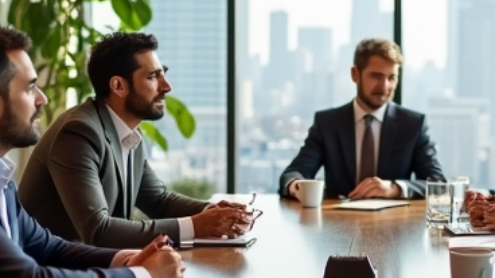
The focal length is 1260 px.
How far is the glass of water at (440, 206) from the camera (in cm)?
378.1
